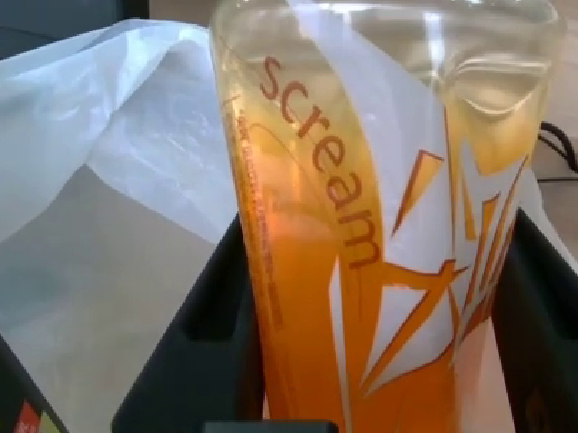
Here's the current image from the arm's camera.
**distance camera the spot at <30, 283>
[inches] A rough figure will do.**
approx. 10 inches

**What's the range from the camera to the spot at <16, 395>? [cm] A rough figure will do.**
approx. 15 centimetres

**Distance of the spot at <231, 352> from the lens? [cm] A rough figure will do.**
approx. 8 centimetres

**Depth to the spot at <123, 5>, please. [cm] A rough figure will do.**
approx. 21 centimetres

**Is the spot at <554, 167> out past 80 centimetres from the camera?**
no

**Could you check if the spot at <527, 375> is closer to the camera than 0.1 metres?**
yes

